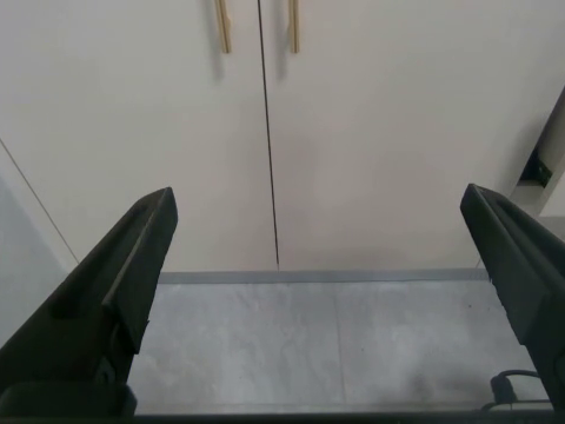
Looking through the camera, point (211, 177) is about 62.6cm away.
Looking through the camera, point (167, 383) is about 74.0cm away.
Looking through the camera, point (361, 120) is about 55.5cm away.
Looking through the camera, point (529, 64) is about 49.7cm away.
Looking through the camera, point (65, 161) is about 60.3cm away.
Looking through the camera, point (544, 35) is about 47.1cm away.
